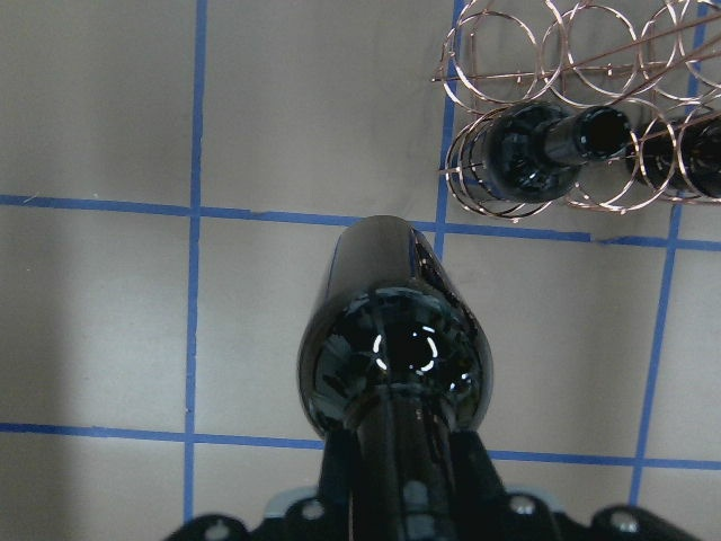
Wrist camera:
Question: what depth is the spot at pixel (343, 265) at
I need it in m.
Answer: 0.238

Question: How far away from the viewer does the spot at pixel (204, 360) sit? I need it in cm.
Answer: 53.9

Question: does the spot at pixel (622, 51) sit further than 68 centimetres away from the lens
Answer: no

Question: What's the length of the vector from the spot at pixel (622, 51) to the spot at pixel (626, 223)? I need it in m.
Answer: 0.168

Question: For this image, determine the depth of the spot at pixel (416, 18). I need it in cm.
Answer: 49.6

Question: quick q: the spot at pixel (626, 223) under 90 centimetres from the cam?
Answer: yes

